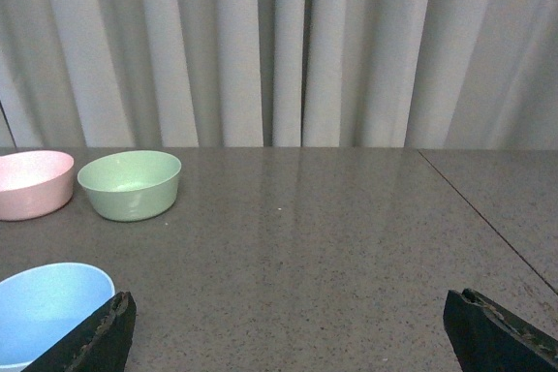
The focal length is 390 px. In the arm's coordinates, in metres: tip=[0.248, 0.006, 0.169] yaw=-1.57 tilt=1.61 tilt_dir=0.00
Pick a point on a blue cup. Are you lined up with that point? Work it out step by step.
Blue cup: at (30, 320)
Going straight down, the gripper lands: below the picture
Error right in the picture: about -0.150 m
Error up in the picture: about 0.105 m
Picture right, in the arm's axes = (cos(yaw), sin(yaw)) = (cos(-1.57), sin(-1.57)) = (0.001, -1.000)
Picture up, in the arm's axes = (-sin(yaw), cos(yaw)) = (1.000, 0.001)
Move = error right * picture right + error up * picture up = -0.150 * (0.001, -1.000) + 0.105 * (1.000, 0.001) = (0.105, 0.150) m
Target = tip + move = (0.248, 0.006) + (0.105, 0.150) = (0.353, 0.156) m
Length of the move = sqrt(0.105^2 + 0.150^2) = 0.183 m
Lined up (within 0.02 m)? 0.183 >= 0.02, so no
